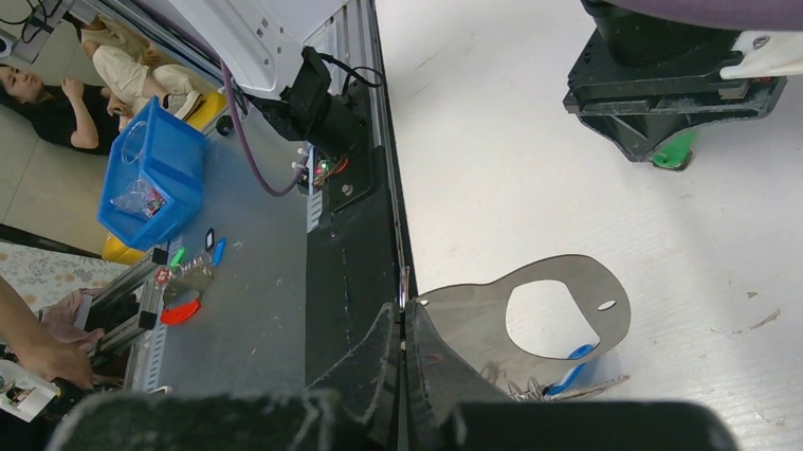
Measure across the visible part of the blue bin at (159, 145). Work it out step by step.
Actual span ≈ 24.2 cm
Edges: (112, 232), (194, 129)
Span in the image = sqrt((194 - 112)^2 + (232 - 129)^2) = 132 px
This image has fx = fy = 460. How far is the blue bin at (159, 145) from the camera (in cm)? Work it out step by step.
Distance from the camera = focal length * actual span / span in the image = 460 * 24.2 / 132 = 84.3 cm
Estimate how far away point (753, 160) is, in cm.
29.6
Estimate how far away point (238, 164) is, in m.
0.78
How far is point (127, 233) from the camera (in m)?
0.81
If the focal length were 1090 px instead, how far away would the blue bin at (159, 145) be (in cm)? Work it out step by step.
Distance from the camera = focal length * actual span / span in the image = 1090 * 24.2 / 132 = 199.8 cm
